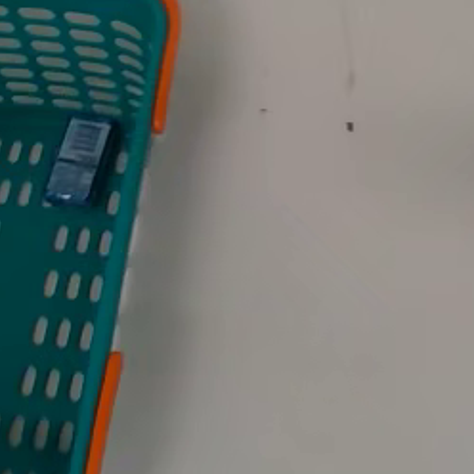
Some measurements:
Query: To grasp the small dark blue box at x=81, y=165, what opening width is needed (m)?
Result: roughly 0.044 metres
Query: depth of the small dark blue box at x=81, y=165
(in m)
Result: roughly 0.601 metres
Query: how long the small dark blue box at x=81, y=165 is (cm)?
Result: roughly 7.8 centimetres
